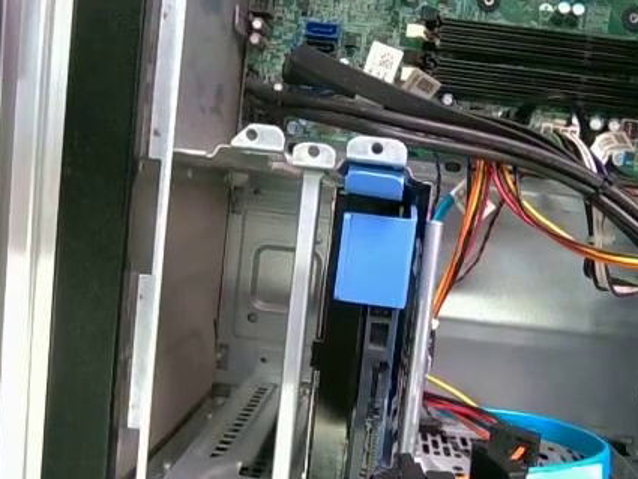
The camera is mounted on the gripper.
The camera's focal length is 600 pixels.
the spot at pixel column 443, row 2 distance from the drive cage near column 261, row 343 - 20.6 centimeters
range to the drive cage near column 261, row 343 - 33.7 centimeters
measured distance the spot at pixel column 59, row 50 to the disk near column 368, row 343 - 26.5 centimeters
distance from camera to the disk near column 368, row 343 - 17.8 centimeters
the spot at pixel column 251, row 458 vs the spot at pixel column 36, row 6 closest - the spot at pixel column 251, row 458
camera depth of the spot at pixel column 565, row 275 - 31.8 centimeters
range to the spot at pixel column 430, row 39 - 29.0 centimeters
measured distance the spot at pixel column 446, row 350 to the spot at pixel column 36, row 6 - 29.5 centimeters
